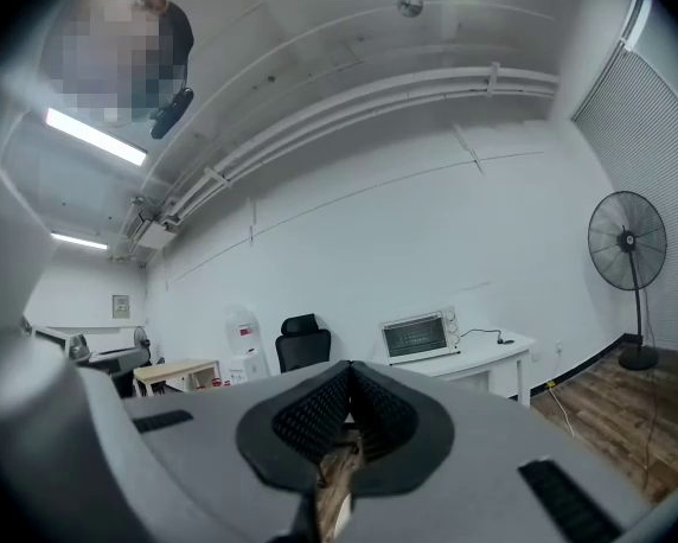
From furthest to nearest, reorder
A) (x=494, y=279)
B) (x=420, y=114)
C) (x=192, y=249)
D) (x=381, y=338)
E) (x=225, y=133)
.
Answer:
1. (x=192, y=249)
2. (x=225, y=133)
3. (x=420, y=114)
4. (x=494, y=279)
5. (x=381, y=338)

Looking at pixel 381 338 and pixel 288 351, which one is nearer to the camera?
pixel 381 338

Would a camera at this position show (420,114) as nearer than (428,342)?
No

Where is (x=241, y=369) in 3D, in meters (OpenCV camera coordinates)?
(-0.932, 0.909, 1.445)

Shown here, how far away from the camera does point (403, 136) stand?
1.465 m

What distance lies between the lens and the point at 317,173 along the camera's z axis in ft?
5.743

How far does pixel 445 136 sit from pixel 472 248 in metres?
1.161

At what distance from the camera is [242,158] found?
1.533 m

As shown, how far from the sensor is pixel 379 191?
1.472 m

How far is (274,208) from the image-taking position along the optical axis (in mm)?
1889

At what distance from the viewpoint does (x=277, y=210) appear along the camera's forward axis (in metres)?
1.861

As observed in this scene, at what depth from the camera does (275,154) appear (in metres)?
1.553

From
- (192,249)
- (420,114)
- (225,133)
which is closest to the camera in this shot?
(420,114)

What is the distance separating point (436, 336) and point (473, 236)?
35.01 inches

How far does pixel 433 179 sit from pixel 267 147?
1.572 metres

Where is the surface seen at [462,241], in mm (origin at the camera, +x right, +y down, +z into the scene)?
(955, -239, 1177)

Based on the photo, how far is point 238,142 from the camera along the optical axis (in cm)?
183.1

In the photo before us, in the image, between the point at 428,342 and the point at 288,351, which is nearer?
the point at 428,342

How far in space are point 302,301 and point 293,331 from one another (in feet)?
0.914

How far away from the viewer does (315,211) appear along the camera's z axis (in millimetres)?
1679

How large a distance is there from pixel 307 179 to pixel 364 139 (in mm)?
747

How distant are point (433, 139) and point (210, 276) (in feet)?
10.138

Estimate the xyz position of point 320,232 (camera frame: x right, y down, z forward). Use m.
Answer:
(-0.172, -0.357, 1.625)
